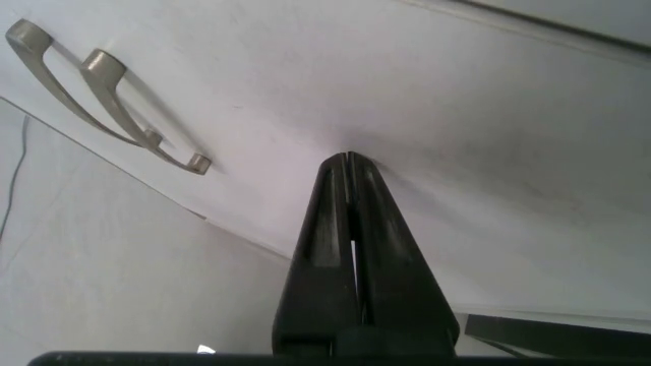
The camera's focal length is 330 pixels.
Q: Does the camera see the surface at (226, 107) at a greater distance than the surface at (123, 236)? True or false?
A: false
Q: distance from camera to the surface at (253, 346), in millimetres? Answer in a sentence.
A: The image puts the surface at (253, 346) at a depth of 870 millimetres.
Q: Tell me the distance between the camera and the surface at (20, 212). (in millimetres) Answer in a sentence.
A: Relative to the camera, the surface at (20, 212) sits at a depth of 1026 millimetres.
Q: How far from the camera would you say the surface at (99, 340) is, in millimetres? Answer in a sentence.
A: Along the camera's viewing axis, the surface at (99, 340) is 911 millimetres out.
Q: I'm wondering how far the surface at (99, 340) is from the surface at (226, 107). (in millimetres) Answer in a sentence.
A: A straight line from the surface at (226, 107) to the surface at (99, 340) would be 1025 millimetres long.
